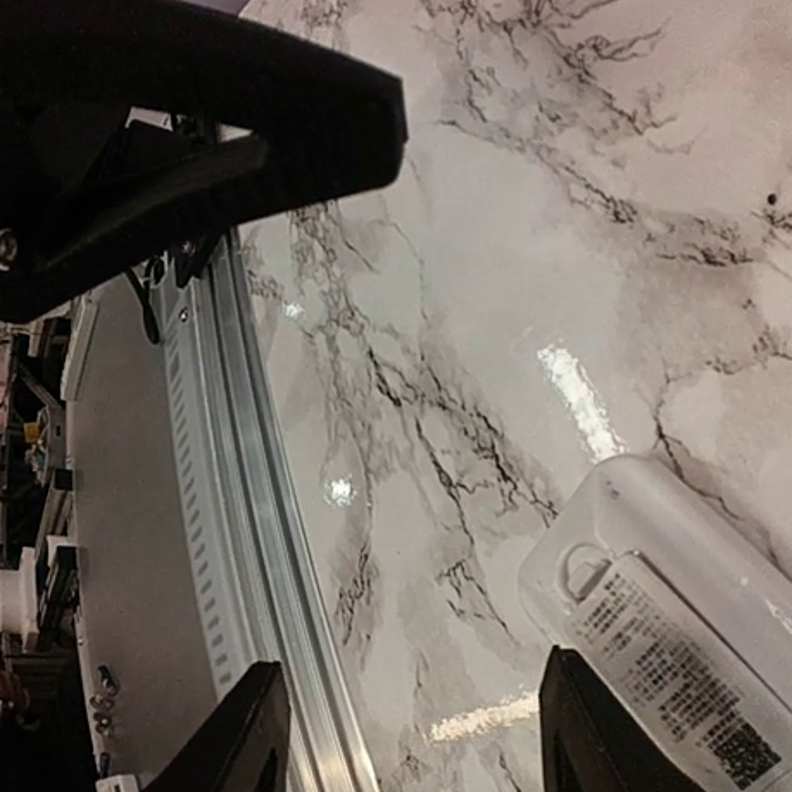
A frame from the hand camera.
[request] quick one: does the aluminium rail located at column 226, row 496 move right or left to get to the remote control located at column 710, row 656?
A: right B: left
[reply] A
[request] So if the arm pushes the gripper 0.26 meters forward, do the fingertips end up past the aluminium rail located at column 226, row 496 or not?
A: No B: Yes
[reply] B
[request] to bring the remote control located at column 710, row 656 to the aluminium rail located at column 226, row 496, closer to camera or farther from camera?
A: farther B: closer
[reply] A
